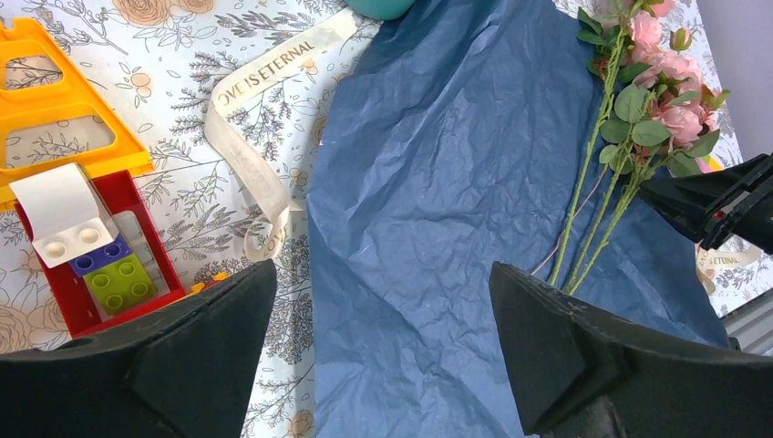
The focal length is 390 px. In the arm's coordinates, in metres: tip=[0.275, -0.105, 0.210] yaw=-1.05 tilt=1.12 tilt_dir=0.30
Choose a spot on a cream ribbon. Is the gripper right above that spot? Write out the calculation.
Cream ribbon: at (274, 67)
Spot straight below the gripper: (287, 289)
Offset right in the image ≈ -0.024 m
Offset up in the image ≈ 0.194 m
Image right, in the arm's axes = (cos(yaw), sin(yaw)) = (cos(-1.05), sin(-1.05)) = (0.498, -0.867)
Image up, in the arm's axes = (-sin(yaw), cos(yaw)) = (0.867, 0.498)
Move = offset right × image right + offset up × image up = -0.024 × (0.498, -0.867) + 0.194 × (0.867, 0.498) = (0.156, 0.117) m
Target = tip + move = (0.275, -0.105) + (0.156, 0.117) = (0.431, 0.012) m
Distance to move = √(0.156² + 0.117²) = 0.195 m
Lined up (within 0.02 m)? 0.195 ≥ 0.02, so no
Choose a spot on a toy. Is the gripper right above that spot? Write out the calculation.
Toy: at (71, 223)
Spot straight below the gripper: (287, 289)
Offset right in the image ≈ -0.132 m
Offset up in the image ≈ 0.031 m
Image right, in the arm's axes = (cos(yaw), sin(yaw)) = (cos(-1.05), sin(-1.05)) = (0.498, -0.867)
Image up, in the arm's axes = (-sin(yaw), cos(yaw)) = (0.867, 0.498)
Move = offset right × image right + offset up × image up = -0.132 × (0.498, -0.867) + 0.031 × (0.867, 0.498) = (-0.039, 0.130) m
Target = tip + move = (0.275, -0.105) + (-0.039, 0.130) = (0.236, 0.025) m
Distance to move = √((-0.039)² + 0.130²) = 0.136 m
Lined up (within 0.02 m)? 0.136 ≥ 0.02, so no
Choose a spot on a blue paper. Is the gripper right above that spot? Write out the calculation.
Blue paper: at (462, 116)
Spot straight below the gripper: (287, 289)
Offset right in the image ≈ 0.158 m
Offset up in the image ≈ 0.172 m
Image right, in the arm's axes = (cos(yaw), sin(yaw)) = (cos(-1.05), sin(-1.05)) = (0.498, -0.867)
Image up, in the arm's axes = (-sin(yaw), cos(yaw)) = (0.867, 0.498)
Move = offset right × image right + offset up × image up = 0.158 × (0.498, -0.867) + 0.172 × (0.867, 0.498) = (0.228, -0.051) m
Target = tip + move = (0.275, -0.105) + (0.228, -0.051) = (0.503, -0.156) m
Distance to move = √(0.228² + (-0.051)²) = 0.234 m
Lined up (within 0.02 m)? 0.234 ≥ 0.02, so no
